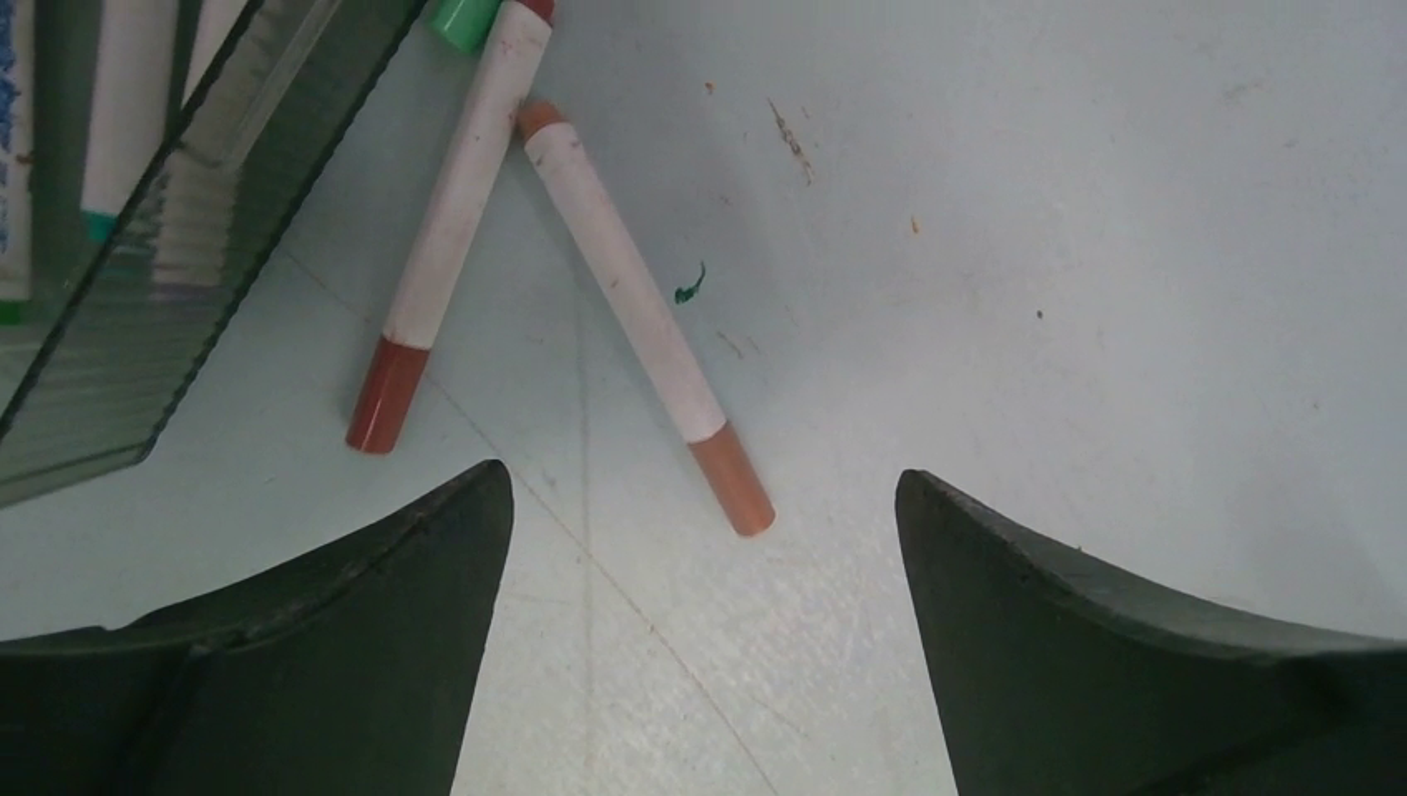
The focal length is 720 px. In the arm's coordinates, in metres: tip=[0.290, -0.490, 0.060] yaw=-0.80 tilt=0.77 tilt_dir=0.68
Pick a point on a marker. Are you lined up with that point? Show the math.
Marker: pixel (583, 203)
Spot straight below the gripper: (687, 448)
Offset right in the image: about -0.025 m
Offset up in the image: about 0.063 m
Image right, in the arm's axes = (cos(yaw), sin(yaw)) = (cos(-0.80), sin(-0.80)) = (0.697, -0.717)
Image up, in the arm's axes = (-sin(yaw), cos(yaw)) = (0.717, 0.697)
Move = offset right * image right + offset up * image up = -0.025 * (0.697, -0.717) + 0.063 * (0.717, 0.697) = (0.028, 0.062) m
New position = tip + move = (0.290, -0.490) + (0.028, 0.062) = (0.318, -0.428) m
Length of the move = sqrt(0.028^2 + 0.062^2) = 0.068 m
Lined up (within 0.02 m)? 0.068 >= 0.02, so no
